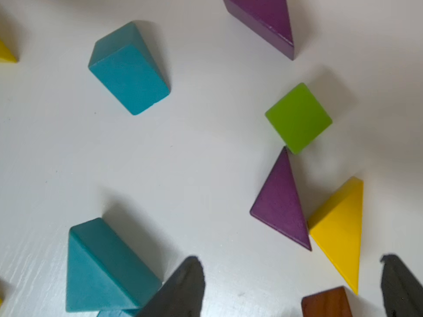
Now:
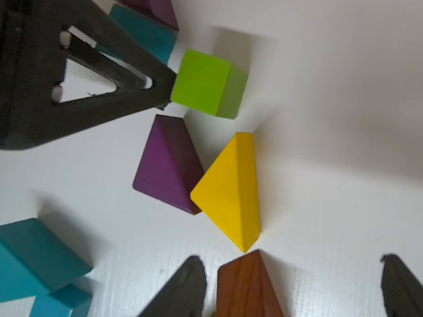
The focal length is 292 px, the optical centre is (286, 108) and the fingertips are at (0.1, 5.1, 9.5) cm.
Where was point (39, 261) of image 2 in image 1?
[120, 270]
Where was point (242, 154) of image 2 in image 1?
[357, 199]
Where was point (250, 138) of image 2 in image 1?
[361, 184]
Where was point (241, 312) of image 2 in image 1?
out of view
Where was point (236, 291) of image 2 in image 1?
out of view
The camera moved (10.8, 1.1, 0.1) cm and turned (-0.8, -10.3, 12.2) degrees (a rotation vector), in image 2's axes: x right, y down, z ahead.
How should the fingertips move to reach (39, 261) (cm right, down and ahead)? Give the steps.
In image 1: (120, 270)
Lens distortion: small
With the camera's turn undone = (120, 270) rotated by (0.8, 10.3, -12.2) degrees = (218, 277)
Shift in x = 218 - 39 = 179 px
Pixels from centre = 218 - 286 = -68 px
Depth = (focal length * move right - pixels from centre * move ahead) / shift = (292 * 10.8 - (-68) * 0.1) / 179 = (3153.6 - (-6.8)) / 179 = 3160.4 / 179 = 17.7 cm
Right of the camera ~ -15.0 cm
Down from the camera ~ 8.6 cm
Offset = (right, down, depth) - fingertips = (-15.0, 8.6, 17.7) - (0.1, 5.1, 9.5) = (-15.1, 3.5, 8.2) cm
Is that point where the fingertips would close? no
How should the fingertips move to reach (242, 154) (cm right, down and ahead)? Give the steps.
In image 1: (357, 199)
Lens distortion: small
With the camera's turn undone = (357, 199) rotated by (0.8, 10.3, -12.2) degrees = (434, 177)
Shift in x = 434 - 242 = 192 px
Pixels from centre = 434 - 286 = 148 px
Depth = (focal length * move right - pixels from centre * move ahead) / shift = (292 * 10.8 - 148 * 0.1) / 192 = (3153.6 - 14.8) / 192 = 3138.8 / 192 = 16.3 cm
Right of the camera ~ -2.4 cm
Down from the camera ~ 2.4 cm
Offset = (right, down, depth) - fingertips = (-2.4, 2.4, 16.3) - (0.1, 5.1, 9.5) = (-2.5, -2.7, 6.8) cm
Is that point where the fingertips would close? no
